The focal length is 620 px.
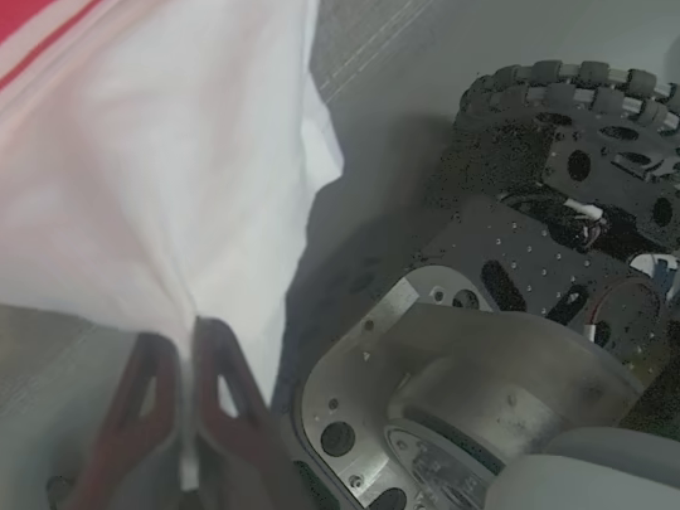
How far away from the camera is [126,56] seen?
14.0 centimetres

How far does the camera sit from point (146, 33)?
144 millimetres

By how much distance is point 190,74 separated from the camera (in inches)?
5.59

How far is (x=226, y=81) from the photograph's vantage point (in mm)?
145

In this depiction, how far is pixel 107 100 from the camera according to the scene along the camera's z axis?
13.5 cm

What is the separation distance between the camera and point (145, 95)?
0.14 metres
